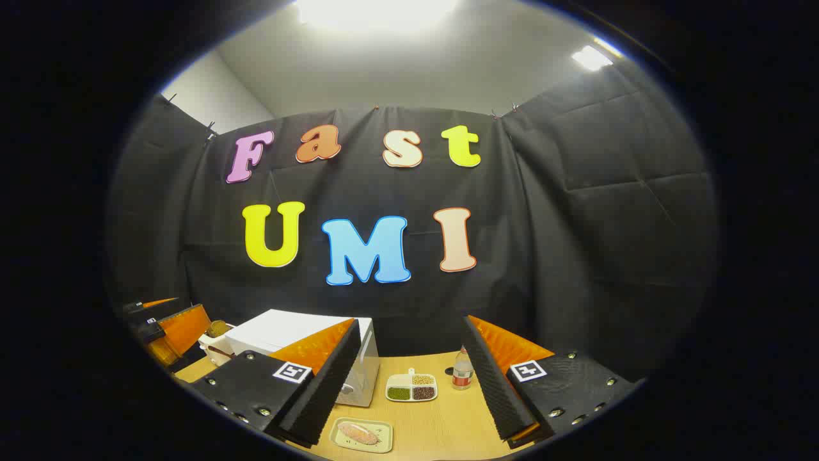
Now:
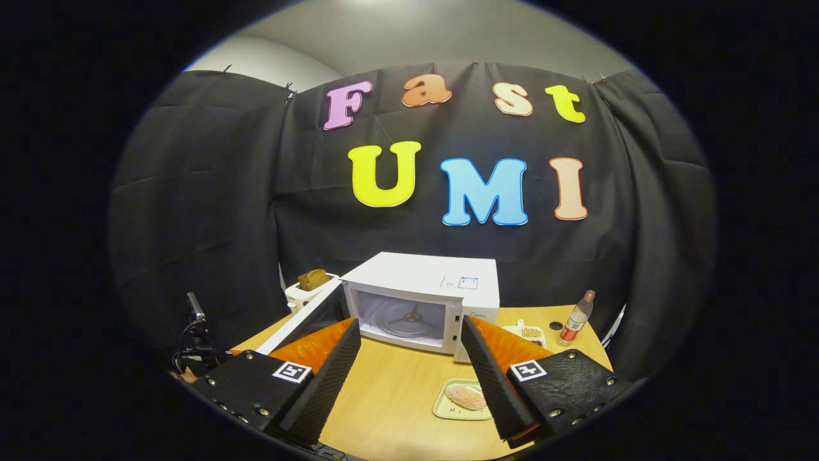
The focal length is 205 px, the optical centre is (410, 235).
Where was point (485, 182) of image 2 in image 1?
[365, 242]
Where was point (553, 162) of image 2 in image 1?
[437, 215]
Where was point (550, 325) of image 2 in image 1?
[446, 371]
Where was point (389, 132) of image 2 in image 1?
[279, 190]
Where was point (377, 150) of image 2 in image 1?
[267, 209]
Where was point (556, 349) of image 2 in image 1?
[454, 398]
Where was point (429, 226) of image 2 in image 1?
[315, 285]
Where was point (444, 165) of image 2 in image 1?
[325, 227]
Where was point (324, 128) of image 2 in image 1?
[227, 181]
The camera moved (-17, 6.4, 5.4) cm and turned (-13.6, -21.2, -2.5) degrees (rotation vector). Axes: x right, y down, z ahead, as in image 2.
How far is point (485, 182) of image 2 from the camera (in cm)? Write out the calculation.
Same point in image 1: (365, 242)
Lens distortion: too large to triangulate
Estimated depth: about 71.7 cm
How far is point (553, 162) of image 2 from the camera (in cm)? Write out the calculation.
Same point in image 1: (437, 215)
Lens distortion: too large to triangulate
Estimated depth: about 62.4 cm
